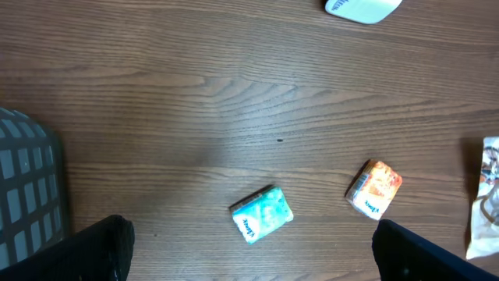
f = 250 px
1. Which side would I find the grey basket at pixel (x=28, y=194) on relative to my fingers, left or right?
left
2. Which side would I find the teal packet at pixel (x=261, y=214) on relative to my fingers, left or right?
right
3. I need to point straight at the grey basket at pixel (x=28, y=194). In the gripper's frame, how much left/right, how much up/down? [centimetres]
20.0 to the left, 7.0 down
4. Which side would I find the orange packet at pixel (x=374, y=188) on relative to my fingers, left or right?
right
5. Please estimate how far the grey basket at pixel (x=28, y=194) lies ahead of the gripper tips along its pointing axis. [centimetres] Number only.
11.0
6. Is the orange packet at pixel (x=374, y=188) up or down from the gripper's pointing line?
down
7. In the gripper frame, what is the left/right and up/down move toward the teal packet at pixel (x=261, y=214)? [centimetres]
1.4 to the right, 16.6 down
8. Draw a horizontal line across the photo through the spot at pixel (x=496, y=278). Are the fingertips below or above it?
Above
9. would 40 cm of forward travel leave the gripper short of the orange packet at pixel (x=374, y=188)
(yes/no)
No
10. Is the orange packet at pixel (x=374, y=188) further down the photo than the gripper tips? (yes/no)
No
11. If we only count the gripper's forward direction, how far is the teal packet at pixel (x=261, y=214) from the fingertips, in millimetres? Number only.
193
